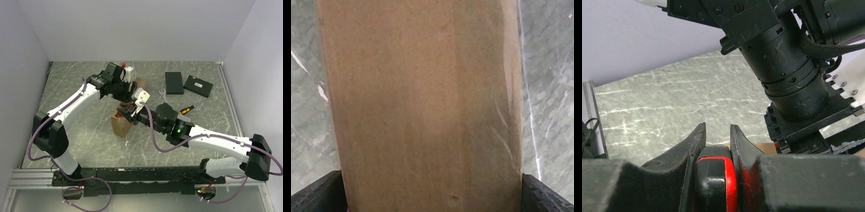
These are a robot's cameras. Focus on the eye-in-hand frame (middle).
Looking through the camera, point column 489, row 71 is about 11.9 centimetres away.
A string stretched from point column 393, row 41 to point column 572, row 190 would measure 30.8 centimetres.
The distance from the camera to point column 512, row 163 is 12.6 centimetres.
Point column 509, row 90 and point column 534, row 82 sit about 22.3 centimetres from each other.
